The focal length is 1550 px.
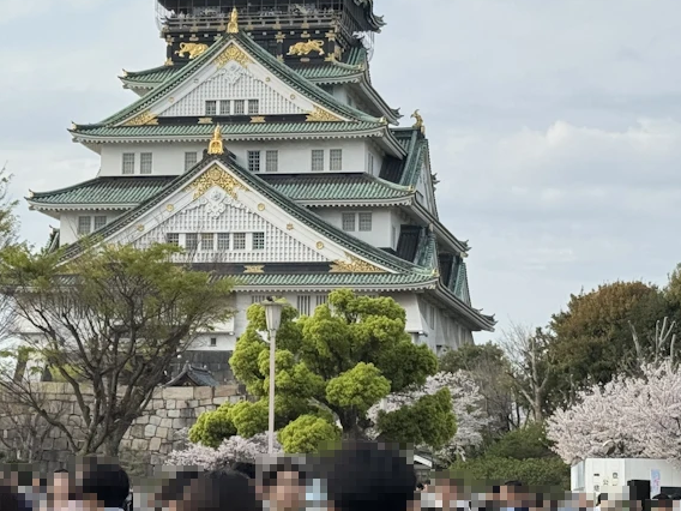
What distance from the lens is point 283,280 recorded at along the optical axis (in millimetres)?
61598

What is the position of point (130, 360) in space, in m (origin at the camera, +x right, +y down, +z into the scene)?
(-5.47, 2.73, 40.22)

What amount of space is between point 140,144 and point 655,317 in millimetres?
23175

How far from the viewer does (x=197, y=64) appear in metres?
67.6

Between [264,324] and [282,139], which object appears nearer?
[264,324]

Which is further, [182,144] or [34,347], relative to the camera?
[182,144]

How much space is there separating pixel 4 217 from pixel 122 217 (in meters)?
27.0

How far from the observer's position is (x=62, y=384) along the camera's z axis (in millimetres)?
50730

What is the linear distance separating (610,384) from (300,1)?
88.1 feet

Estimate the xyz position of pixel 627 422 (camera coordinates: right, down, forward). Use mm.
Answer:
(9631, 5616, 52755)

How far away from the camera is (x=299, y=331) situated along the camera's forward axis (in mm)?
41702

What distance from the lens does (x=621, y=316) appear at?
67.6 m

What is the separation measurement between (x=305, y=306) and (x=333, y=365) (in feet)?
66.9

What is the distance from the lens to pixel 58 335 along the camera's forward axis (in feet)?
133

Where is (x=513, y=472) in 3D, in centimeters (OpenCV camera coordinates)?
(541, 677, 4897)

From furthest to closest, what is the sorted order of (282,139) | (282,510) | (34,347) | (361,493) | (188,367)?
(282,139)
(188,367)
(34,347)
(282,510)
(361,493)

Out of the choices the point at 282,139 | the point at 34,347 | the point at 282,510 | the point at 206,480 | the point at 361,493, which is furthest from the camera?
the point at 282,139

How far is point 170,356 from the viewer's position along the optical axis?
40643 millimetres

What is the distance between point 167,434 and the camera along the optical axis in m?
52.7

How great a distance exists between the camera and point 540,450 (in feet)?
179

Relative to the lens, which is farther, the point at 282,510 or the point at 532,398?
the point at 532,398

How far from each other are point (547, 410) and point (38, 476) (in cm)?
5303

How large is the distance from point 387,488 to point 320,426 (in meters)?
34.7
